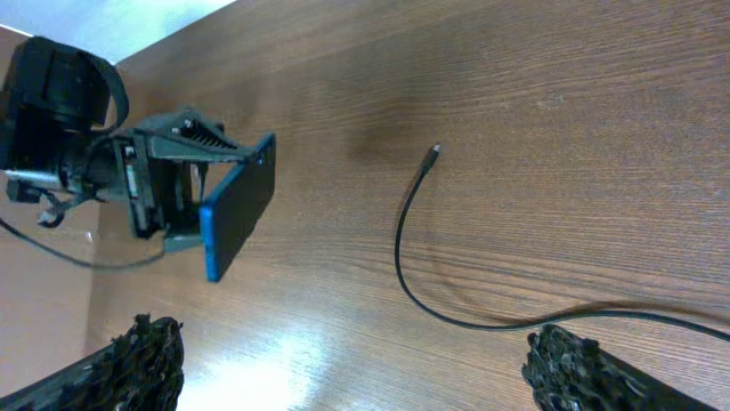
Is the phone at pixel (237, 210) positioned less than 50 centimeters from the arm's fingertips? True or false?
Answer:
True
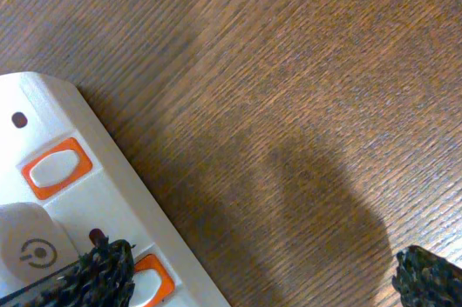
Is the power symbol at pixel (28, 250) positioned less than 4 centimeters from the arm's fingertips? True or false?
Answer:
False
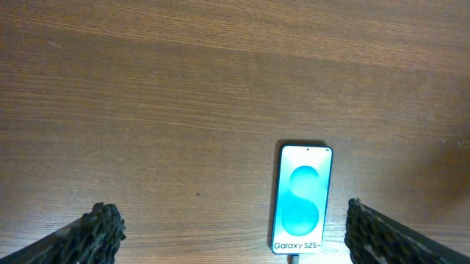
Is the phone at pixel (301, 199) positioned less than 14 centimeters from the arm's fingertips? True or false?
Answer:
False
